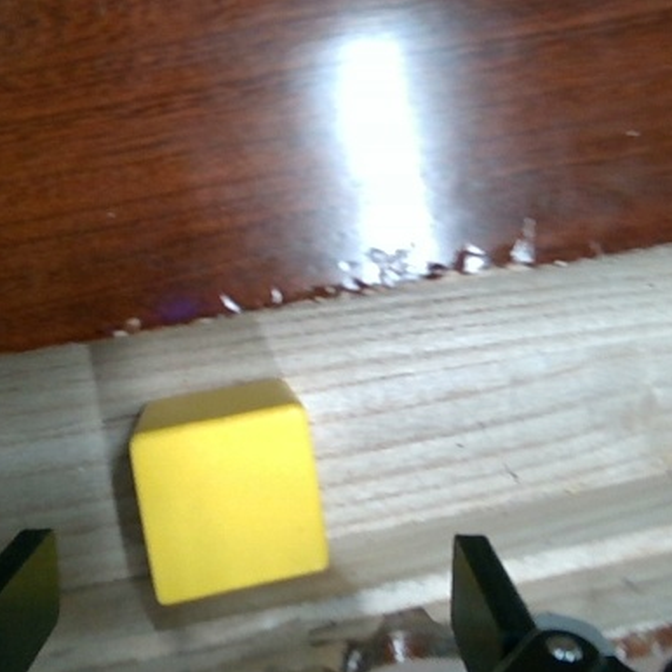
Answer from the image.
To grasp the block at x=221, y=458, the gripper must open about 4.8 centimetres.
